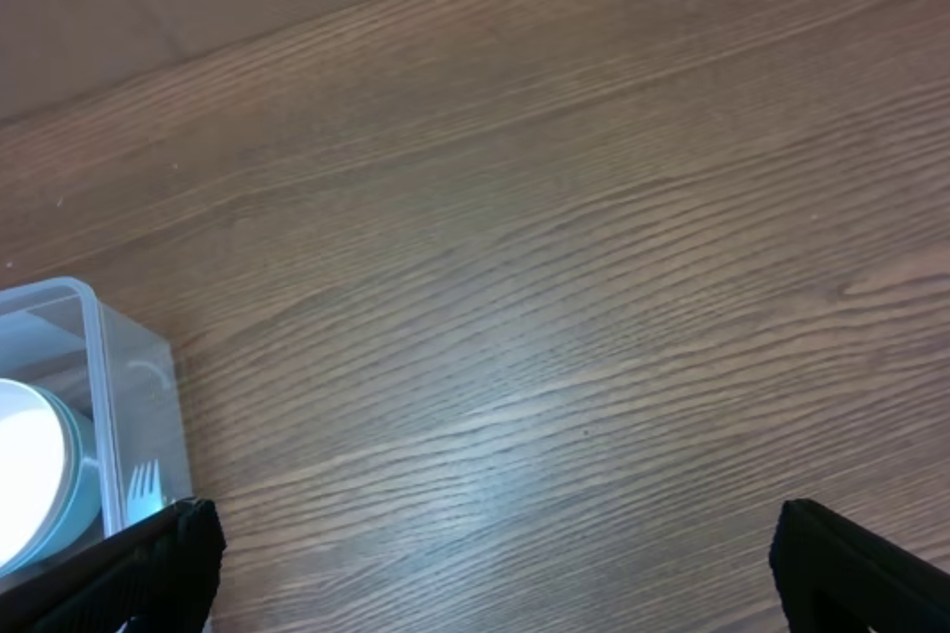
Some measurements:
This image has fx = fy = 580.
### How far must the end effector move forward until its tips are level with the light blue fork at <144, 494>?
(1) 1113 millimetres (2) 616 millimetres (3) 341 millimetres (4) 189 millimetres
4

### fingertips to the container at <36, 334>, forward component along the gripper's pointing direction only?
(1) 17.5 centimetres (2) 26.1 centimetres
2

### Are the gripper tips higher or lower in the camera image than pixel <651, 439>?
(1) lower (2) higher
1

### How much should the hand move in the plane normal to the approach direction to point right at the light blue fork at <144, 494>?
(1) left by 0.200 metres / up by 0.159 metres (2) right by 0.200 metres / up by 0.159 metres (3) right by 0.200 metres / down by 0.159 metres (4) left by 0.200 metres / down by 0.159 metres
4

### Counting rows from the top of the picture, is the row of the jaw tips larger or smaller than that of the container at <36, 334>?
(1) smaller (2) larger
2

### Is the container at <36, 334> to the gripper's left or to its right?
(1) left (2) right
1

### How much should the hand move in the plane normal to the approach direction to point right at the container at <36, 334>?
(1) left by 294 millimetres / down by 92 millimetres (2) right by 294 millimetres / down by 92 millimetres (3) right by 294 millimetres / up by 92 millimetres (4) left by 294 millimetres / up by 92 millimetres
1

